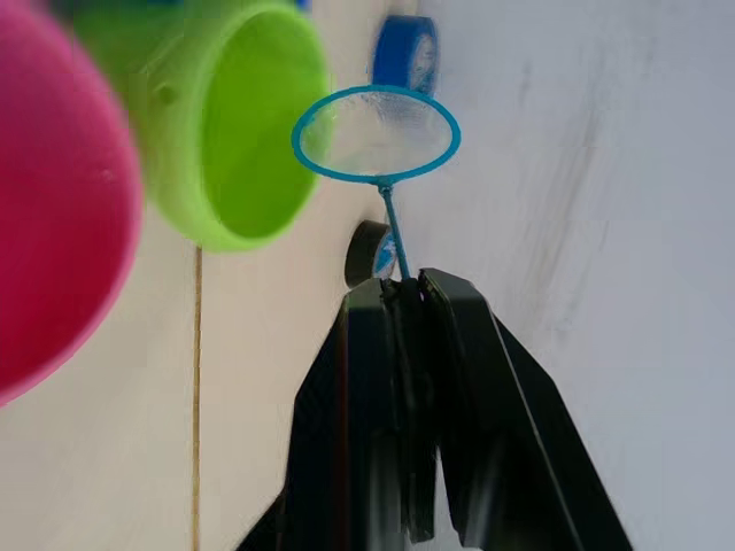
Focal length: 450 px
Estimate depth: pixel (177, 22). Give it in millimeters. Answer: About 172 millimeters from the camera.
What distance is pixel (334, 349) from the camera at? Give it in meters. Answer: It's roughly 0.070 meters from the lens.
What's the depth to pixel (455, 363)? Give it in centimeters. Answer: The depth is 6.4 centimeters.
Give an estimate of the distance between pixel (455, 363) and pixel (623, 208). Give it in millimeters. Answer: The distance is about 608 millimeters.
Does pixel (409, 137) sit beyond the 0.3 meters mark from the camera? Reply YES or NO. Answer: NO
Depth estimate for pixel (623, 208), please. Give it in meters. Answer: About 0.574 meters from the camera.
